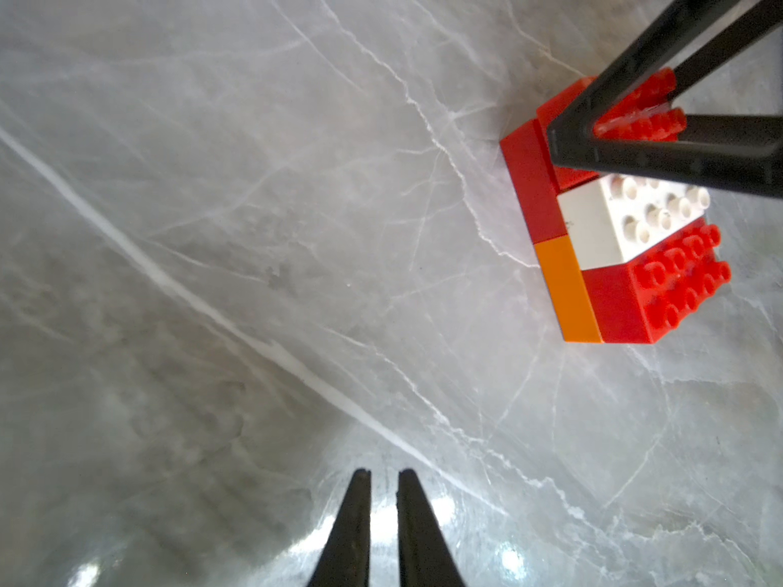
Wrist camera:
Q: what in-plane offset gets the end effector aligned with the block near [597, 231] in the wrist cam view
Measure in meters. Leave out the unit. Use signs: + is right and down.
A: [+0.09, -0.05]
Q: Looking down the gripper's axis, how far ahead of the tips is the block near [597, 231], in meters? Leave out the unit.
A: 0.07
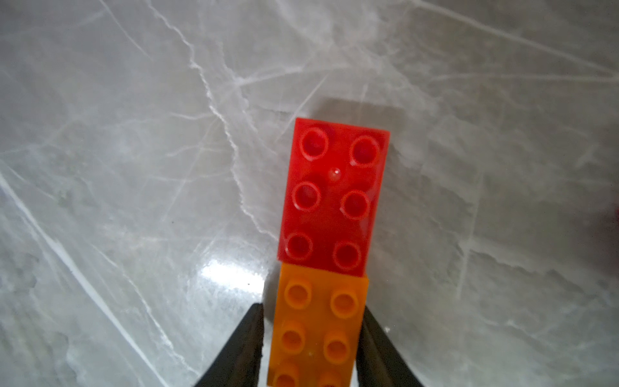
Q: what in-plane offset gets the end effector aligned with the red brick near [335, 197] in the wrist cam view
Measure in meters. Leave out the unit. Use signs: + is right and down.
A: [+0.01, -0.05]
